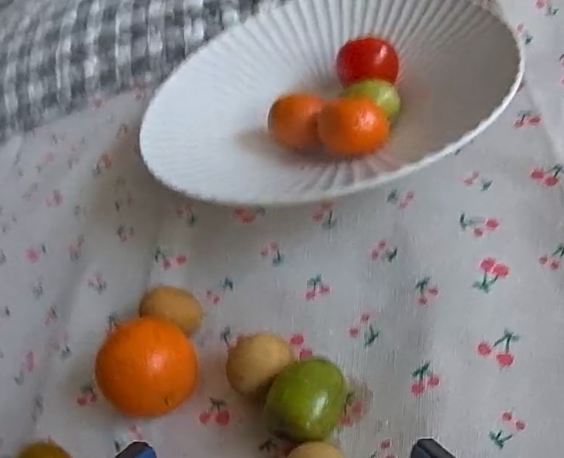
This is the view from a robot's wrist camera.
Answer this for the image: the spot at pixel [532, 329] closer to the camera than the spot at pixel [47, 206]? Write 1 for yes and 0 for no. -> 1
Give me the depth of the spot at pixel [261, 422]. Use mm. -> 211
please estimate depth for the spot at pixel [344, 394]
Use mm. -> 197
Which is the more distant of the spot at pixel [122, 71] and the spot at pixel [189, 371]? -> spot at pixel [122, 71]
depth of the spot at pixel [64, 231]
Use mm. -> 348
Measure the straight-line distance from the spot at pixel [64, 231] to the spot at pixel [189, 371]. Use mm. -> 175
